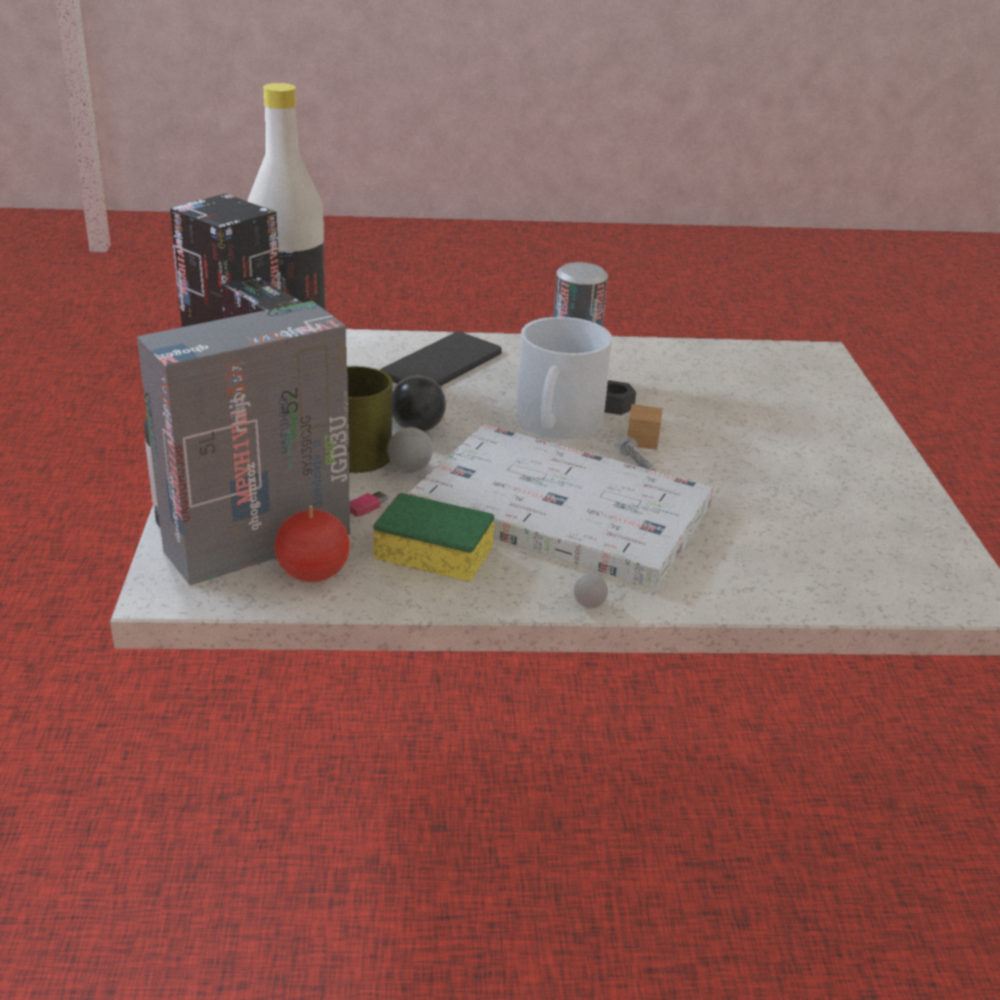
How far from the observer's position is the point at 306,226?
1.188 m

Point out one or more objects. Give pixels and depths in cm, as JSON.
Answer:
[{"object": "nut", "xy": [619, 397], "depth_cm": 124.2}, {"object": "sponge", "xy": [433, 536], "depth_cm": 97.7}]

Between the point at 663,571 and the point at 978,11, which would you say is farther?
the point at 978,11

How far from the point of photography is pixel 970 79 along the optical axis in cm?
353.1

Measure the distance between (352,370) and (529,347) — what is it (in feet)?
0.573

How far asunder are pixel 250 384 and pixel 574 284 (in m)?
0.429

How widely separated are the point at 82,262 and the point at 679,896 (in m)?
2.441

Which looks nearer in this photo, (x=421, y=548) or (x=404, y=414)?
(x=421, y=548)

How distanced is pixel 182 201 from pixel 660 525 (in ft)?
9.483

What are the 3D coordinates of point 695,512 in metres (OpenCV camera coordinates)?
(0.174, 0.011, 1.057)

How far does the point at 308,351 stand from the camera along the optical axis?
922 mm

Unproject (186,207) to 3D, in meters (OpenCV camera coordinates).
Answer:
(-0.289, -0.270, 1.098)

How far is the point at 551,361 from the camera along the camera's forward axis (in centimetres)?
115.9

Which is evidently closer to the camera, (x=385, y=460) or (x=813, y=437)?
(x=385, y=460)

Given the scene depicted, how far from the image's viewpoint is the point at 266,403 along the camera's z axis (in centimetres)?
92.2

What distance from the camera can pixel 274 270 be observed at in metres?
1.128

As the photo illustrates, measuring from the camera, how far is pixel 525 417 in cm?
121.0

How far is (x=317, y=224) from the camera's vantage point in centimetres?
120.0
